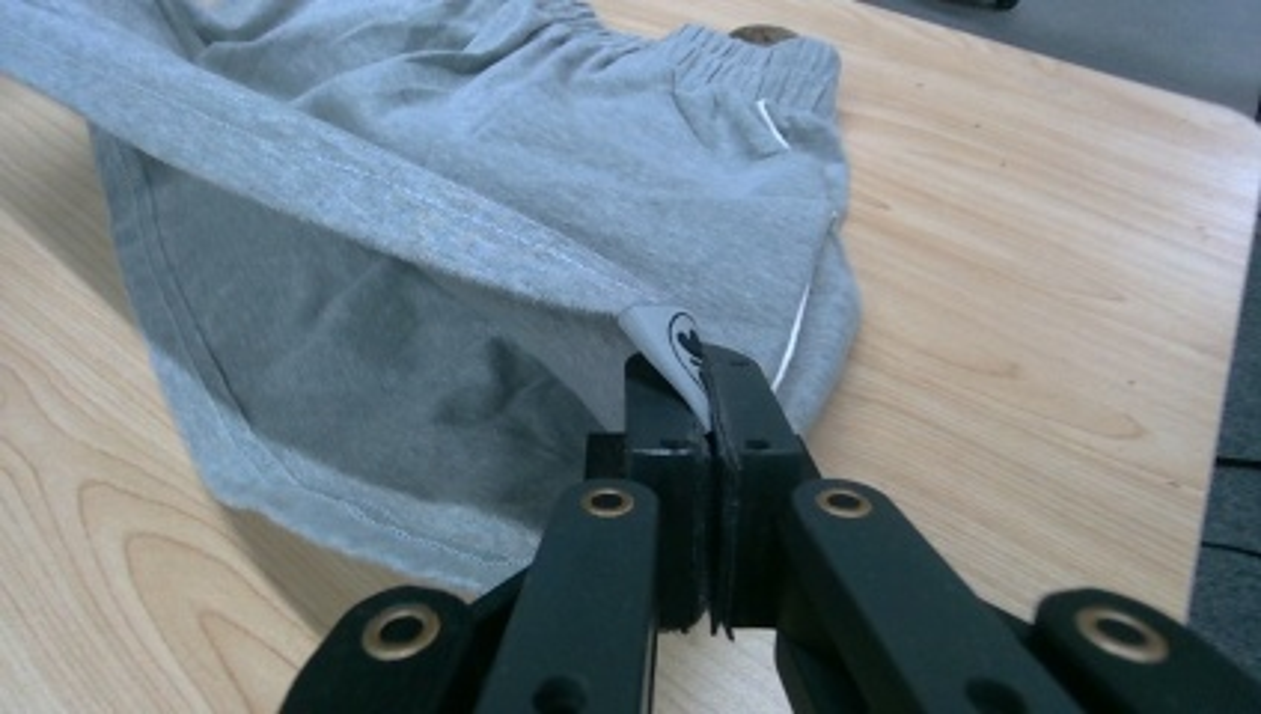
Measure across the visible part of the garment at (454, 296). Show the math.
Physical size: about 28.5 cm
Edge pixels: (132, 296), (855, 296)
Size in pixels = 855 - 132 = 723 px
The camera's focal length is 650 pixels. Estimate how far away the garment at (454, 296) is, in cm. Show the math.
Distance = focal length * physical size / size in pixels = 650 * 28.5 / 723 = 25.6 cm
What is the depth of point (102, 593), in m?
0.187
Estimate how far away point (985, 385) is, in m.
0.233
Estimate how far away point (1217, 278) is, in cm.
26.5
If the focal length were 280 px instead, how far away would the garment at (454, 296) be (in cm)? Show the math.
Distance = focal length * physical size / size in pixels = 280 * 28.5 / 723 = 11.0 cm
